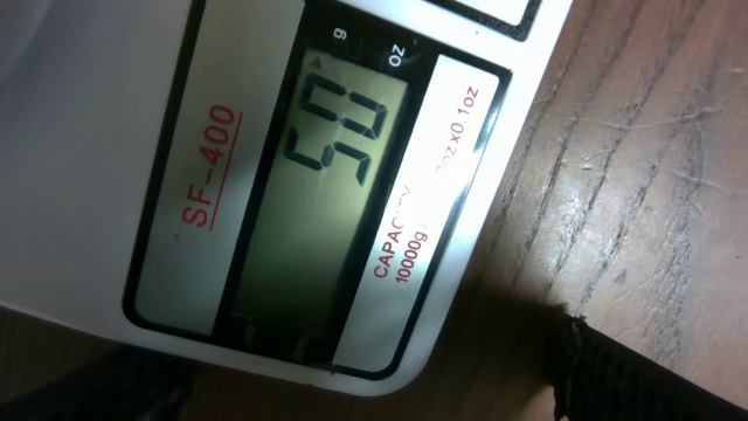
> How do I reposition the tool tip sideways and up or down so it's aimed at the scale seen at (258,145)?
2.1 cm to the left and 5.2 cm up
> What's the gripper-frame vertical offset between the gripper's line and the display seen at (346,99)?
6.0 cm up
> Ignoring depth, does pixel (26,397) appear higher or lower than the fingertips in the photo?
lower
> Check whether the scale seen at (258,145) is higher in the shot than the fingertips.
yes
